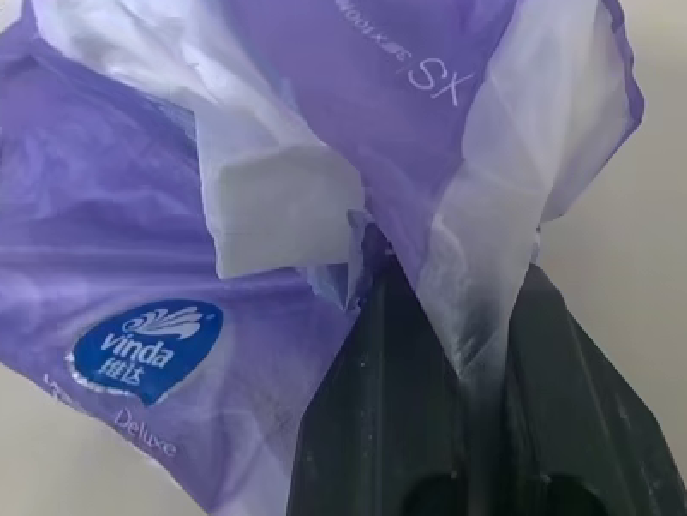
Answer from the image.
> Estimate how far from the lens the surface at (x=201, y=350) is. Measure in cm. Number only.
10.0
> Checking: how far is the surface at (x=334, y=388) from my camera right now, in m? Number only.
0.065
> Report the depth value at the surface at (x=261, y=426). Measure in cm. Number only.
9.3
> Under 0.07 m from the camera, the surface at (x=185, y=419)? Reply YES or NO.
NO.
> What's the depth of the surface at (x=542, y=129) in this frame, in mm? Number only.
75
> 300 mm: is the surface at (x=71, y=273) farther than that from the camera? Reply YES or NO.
NO.
